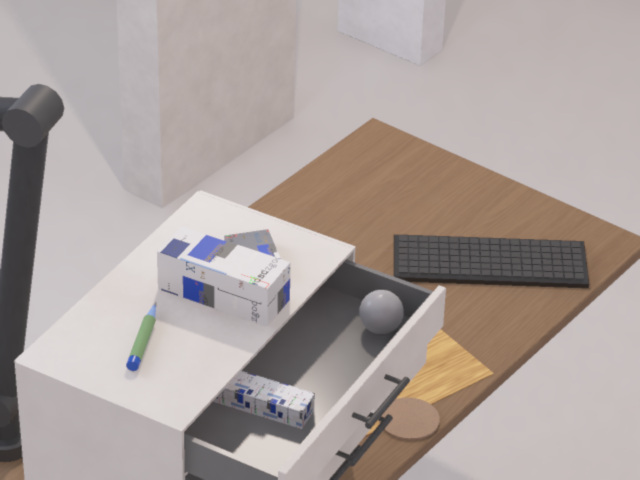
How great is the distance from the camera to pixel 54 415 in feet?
9.785

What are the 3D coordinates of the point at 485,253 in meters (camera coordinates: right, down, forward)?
(0.307, 0.025, 3.873)

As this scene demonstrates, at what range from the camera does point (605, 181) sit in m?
5.621

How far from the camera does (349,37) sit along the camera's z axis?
243.34 inches

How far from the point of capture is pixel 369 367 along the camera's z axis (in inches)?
117.51

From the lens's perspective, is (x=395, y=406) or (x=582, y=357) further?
(x=582, y=357)

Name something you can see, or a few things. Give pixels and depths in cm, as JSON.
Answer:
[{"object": "keyboard", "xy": [490, 261], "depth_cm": 385.9}, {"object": "coaster", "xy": [411, 419], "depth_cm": 351.6}]

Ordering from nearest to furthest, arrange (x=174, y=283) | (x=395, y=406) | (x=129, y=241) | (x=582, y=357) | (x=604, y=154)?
(x=174, y=283) < (x=395, y=406) < (x=582, y=357) < (x=129, y=241) < (x=604, y=154)

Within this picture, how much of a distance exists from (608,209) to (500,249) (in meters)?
1.688

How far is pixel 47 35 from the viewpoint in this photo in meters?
6.150

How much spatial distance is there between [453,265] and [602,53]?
244.8 centimetres

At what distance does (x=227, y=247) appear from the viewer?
307.2cm

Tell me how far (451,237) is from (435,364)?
354mm

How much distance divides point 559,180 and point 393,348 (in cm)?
267.3

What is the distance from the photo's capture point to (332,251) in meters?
3.189

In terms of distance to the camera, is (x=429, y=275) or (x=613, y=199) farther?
(x=613, y=199)

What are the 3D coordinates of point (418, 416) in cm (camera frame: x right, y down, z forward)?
(16.6, 29.8, 352.3)

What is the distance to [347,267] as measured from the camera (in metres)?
3.205
